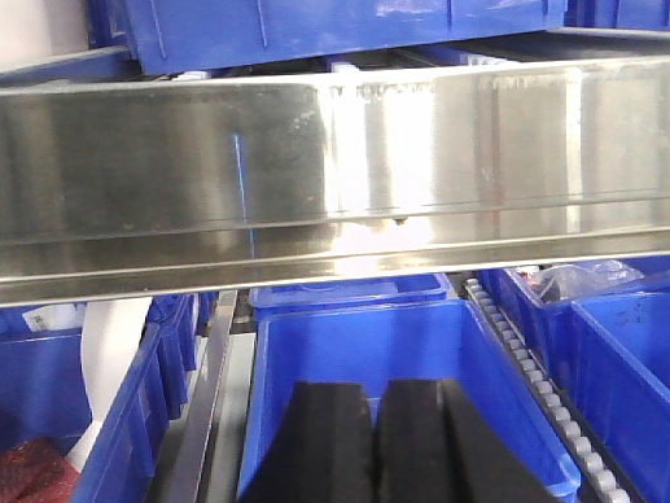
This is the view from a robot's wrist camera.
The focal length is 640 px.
Query: is the surface at x=382, y=416 nearer to camera compared to the surface at x=55, y=99
Write 1 for yes and 0 for no.
Result: 1
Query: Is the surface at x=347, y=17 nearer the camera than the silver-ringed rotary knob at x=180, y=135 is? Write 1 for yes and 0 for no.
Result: not found
Query: In three-dimensional space, how far apart are the blue crate at x=379, y=362 and the surface at x=204, y=61, in centimetres?
Result: 52
Query: 60 cm: is the surface at x=515, y=224 farther than that from the camera? Write 1 for yes and 0 for no.
Result: 0
